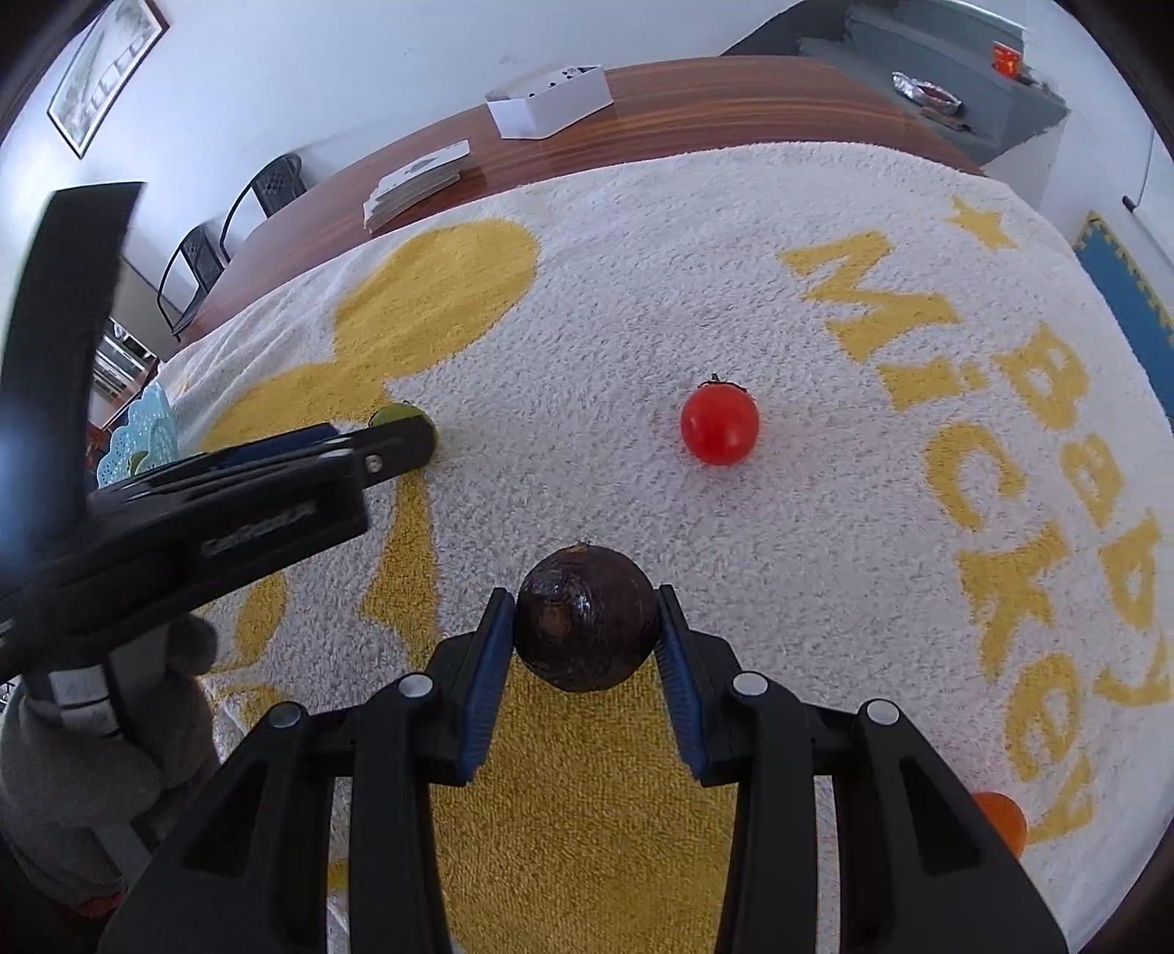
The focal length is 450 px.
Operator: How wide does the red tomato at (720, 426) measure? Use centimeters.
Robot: around 2.7 cm
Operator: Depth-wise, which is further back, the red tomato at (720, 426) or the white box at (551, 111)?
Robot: the white box
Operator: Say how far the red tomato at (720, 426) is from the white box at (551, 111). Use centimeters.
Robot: around 37.4 cm
